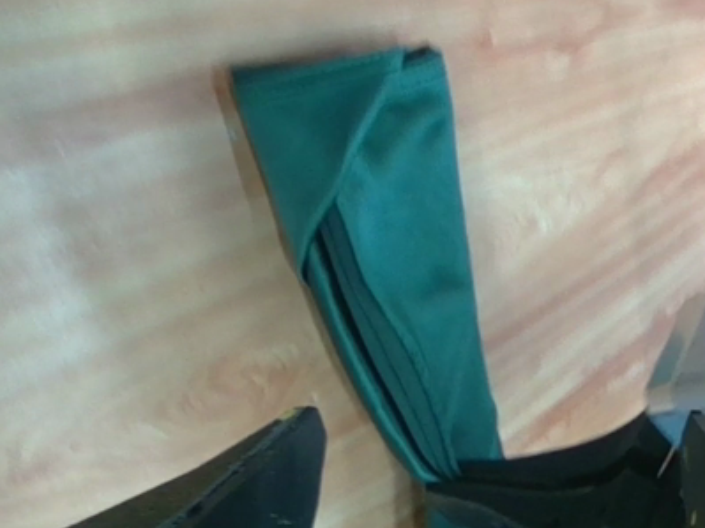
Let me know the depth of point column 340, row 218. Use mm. roughly 282 mm
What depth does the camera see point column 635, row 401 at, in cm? roughly 45.0 cm
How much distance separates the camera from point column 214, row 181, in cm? roughly 27.9 cm
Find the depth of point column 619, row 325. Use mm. roughly 431 mm
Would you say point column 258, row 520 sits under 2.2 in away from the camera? no
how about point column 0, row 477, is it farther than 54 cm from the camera no
